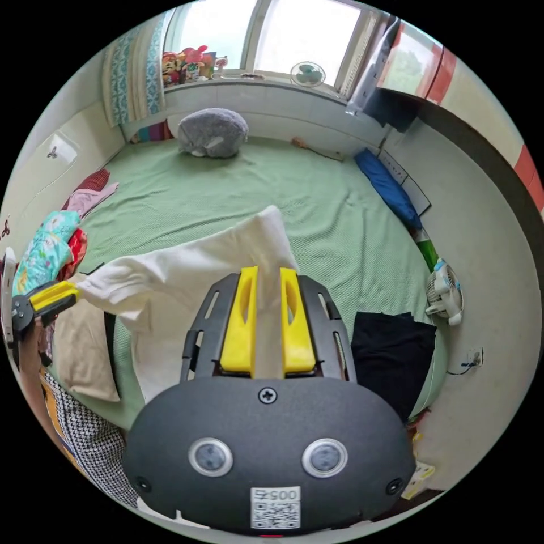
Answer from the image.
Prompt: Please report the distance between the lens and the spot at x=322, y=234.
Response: Maybe 52.4 centimeters.

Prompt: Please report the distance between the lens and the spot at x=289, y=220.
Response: Maybe 53.6 centimeters.

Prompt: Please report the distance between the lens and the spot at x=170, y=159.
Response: Maybe 63.6 centimeters.

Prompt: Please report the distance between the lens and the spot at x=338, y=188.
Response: Maybe 69.2 centimeters.

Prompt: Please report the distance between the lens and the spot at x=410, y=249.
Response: Maybe 60.0 centimeters.

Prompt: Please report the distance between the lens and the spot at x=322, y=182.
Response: Maybe 69.0 centimeters.

